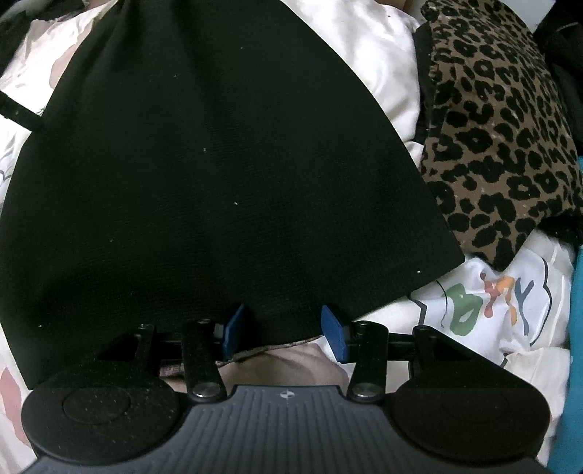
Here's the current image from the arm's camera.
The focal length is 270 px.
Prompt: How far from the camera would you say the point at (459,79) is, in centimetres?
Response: Approx. 15.4 centimetres.

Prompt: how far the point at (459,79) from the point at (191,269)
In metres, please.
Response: Approx. 0.241 metres.

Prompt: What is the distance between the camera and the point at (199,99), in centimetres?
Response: Approx. 18.9 centimetres.

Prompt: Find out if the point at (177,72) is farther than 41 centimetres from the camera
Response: Nope.

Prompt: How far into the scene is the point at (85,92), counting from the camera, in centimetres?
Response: Approx. 18.9 centimetres.

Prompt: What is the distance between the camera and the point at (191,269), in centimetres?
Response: Approx. 15.7 centimetres.

